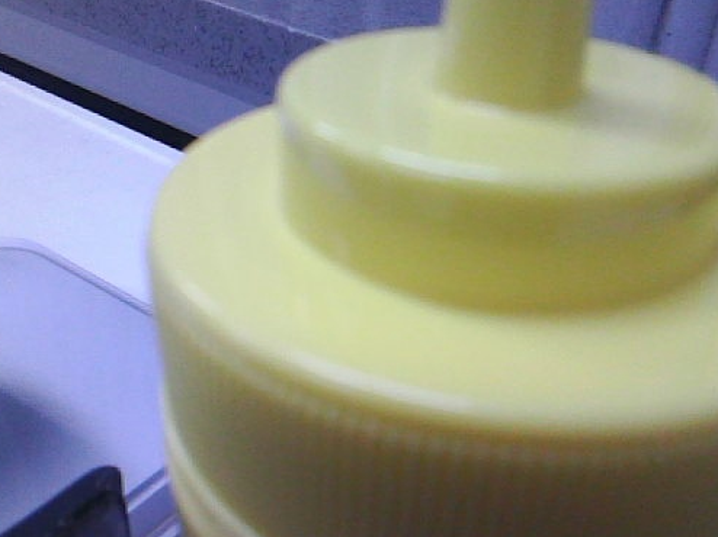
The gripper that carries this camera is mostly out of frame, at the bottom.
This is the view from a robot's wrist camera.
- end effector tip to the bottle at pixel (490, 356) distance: 0.063 m
